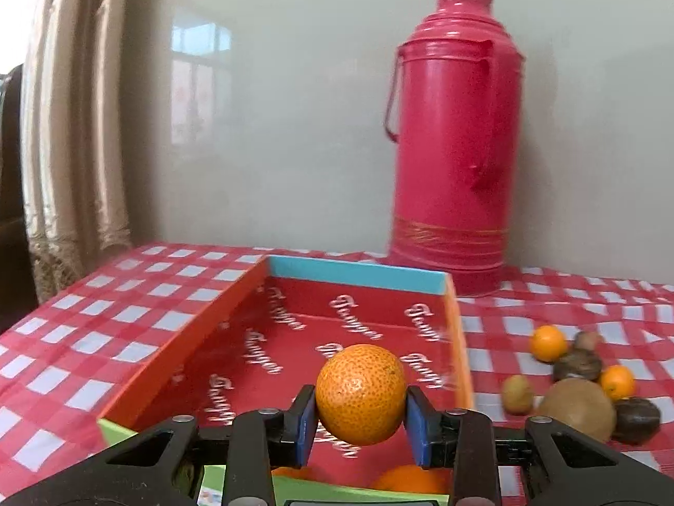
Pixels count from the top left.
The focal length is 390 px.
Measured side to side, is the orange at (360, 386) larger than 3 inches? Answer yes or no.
No.
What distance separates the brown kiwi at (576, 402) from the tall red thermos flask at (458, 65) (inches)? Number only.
13.0
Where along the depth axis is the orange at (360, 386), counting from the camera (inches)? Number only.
5.1
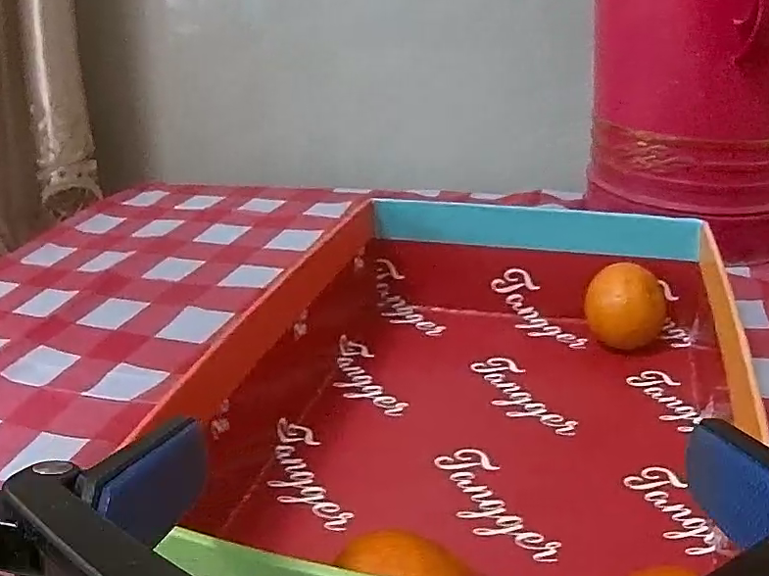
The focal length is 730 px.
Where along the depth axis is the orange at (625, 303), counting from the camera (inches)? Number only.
12.6
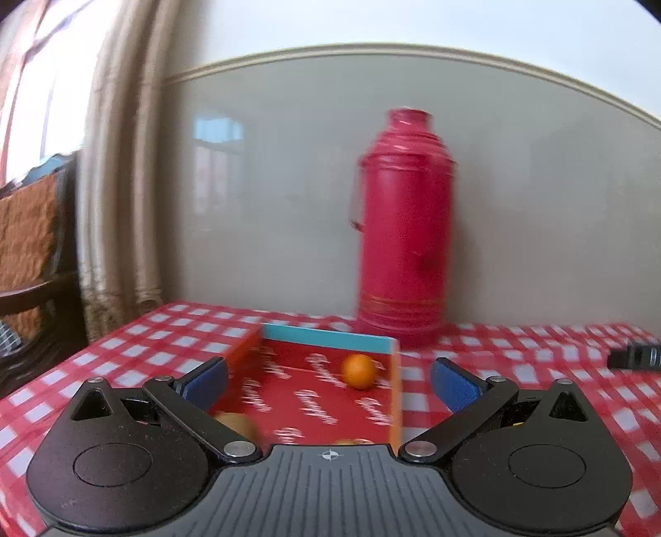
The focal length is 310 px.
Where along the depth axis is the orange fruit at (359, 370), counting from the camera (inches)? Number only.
13.2
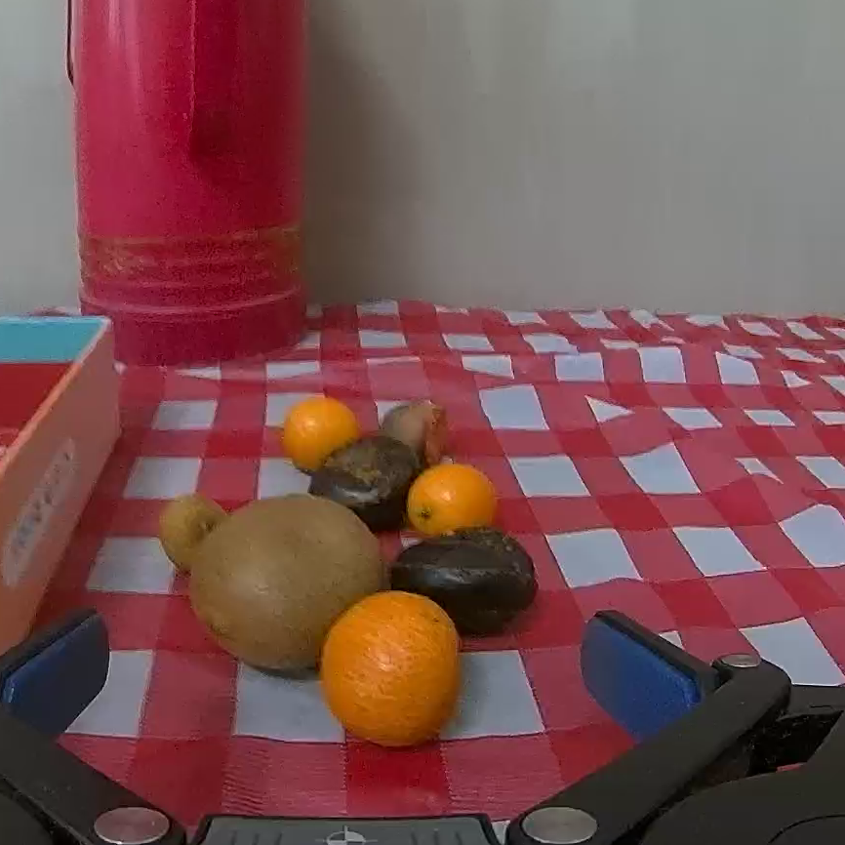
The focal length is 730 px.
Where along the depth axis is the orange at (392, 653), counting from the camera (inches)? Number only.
6.8
